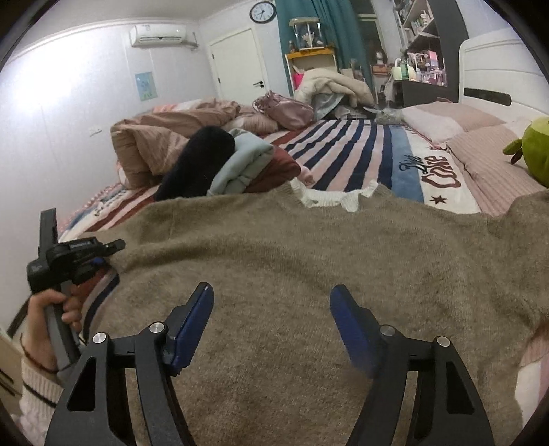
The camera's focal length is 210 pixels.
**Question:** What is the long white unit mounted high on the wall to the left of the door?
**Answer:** It is an air conditioner.

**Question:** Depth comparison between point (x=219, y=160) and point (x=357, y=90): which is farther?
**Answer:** point (x=357, y=90)

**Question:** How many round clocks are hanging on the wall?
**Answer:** One

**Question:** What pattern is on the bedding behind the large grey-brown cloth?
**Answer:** Wide coloured stripes

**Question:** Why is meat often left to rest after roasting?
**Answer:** So it keeps more of its juices

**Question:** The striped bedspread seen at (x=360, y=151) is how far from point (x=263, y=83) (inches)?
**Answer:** 114.0

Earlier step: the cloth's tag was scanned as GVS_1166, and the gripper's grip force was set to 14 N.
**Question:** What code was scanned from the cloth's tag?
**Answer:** The code scanned from the tag was GVS_1166.

